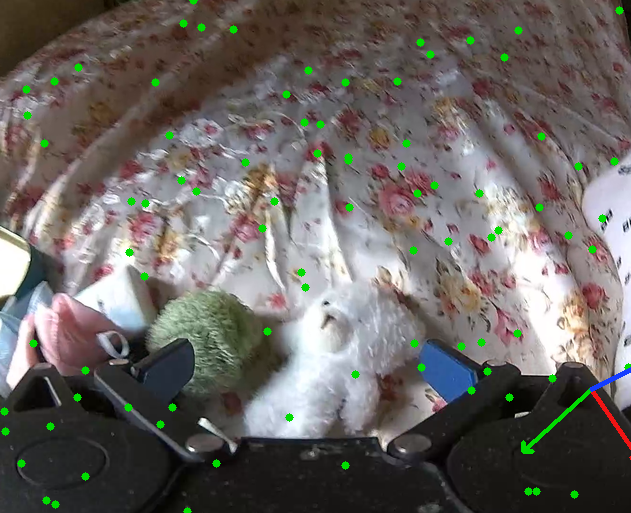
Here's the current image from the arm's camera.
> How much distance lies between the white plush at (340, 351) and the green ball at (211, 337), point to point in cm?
Just about 6 centimetres.
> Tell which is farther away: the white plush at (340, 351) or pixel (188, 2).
Farther: pixel (188, 2)
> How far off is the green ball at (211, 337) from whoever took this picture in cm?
Its depth is about 17 centimetres.
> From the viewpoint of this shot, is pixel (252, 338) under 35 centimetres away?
Yes.
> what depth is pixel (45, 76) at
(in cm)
29 centimetres or so.
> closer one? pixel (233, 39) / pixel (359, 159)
Pixel (359, 159).
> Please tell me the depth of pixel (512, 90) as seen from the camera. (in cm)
Estimated at 34 centimetres.
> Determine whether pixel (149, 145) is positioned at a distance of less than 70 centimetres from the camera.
Yes.
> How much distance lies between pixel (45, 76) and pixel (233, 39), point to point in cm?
Estimated: 24 centimetres.
